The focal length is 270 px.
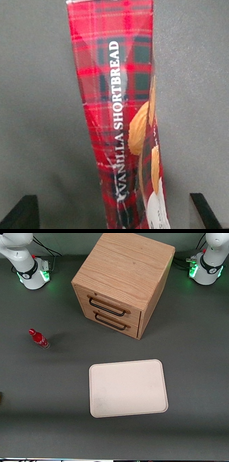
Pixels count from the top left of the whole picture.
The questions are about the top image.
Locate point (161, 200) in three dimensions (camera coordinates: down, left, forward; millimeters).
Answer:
(51, -28, 158)

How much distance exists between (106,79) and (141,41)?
2.3 centimetres

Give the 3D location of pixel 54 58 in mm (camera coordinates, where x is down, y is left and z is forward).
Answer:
(-47, 50, 231)

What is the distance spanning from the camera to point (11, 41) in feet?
0.759

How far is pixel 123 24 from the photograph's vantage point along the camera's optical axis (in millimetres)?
115

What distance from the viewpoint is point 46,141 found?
0.237 meters

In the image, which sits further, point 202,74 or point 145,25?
point 202,74

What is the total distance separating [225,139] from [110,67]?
156 mm

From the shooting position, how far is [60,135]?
0.236 m

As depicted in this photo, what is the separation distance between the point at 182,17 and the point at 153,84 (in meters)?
0.116

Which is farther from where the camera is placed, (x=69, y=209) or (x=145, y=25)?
(x=69, y=209)

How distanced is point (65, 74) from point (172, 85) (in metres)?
0.091

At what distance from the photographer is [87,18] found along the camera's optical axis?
116 millimetres

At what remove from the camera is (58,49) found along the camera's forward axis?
0.230 meters

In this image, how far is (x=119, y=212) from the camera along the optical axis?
0.122 metres

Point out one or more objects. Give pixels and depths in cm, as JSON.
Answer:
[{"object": "red cookie box", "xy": [119, 115], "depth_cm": 11.8}]

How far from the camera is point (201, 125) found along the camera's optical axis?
0.752 ft
